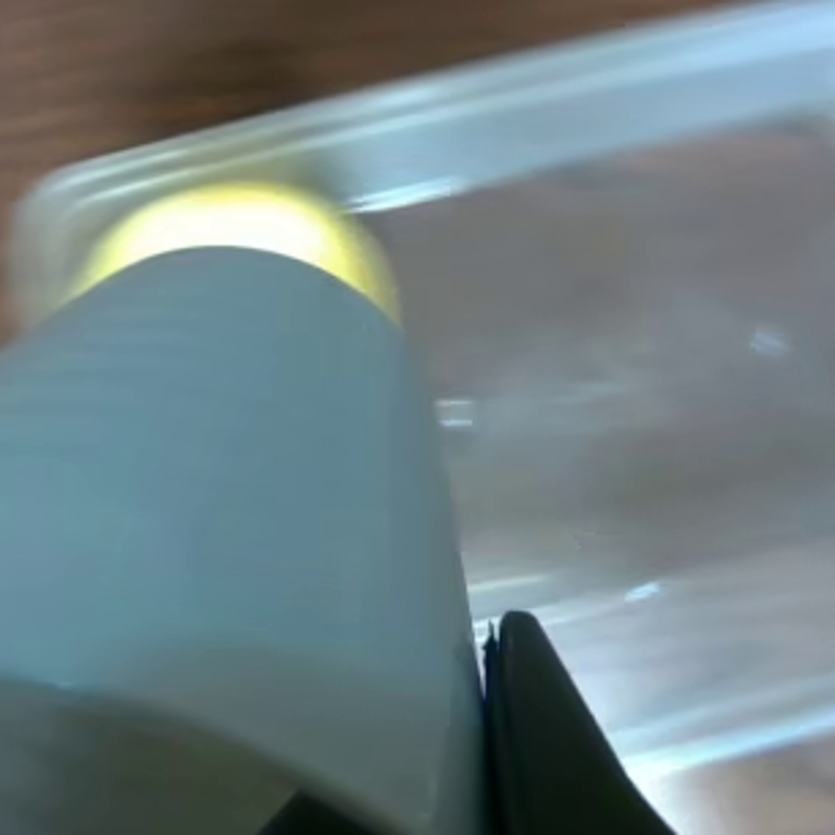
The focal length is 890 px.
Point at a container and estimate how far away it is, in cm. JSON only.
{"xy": [828, 238], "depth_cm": 32.8}
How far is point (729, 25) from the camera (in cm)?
32.6
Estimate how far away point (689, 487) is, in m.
0.327
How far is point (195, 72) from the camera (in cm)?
31.7
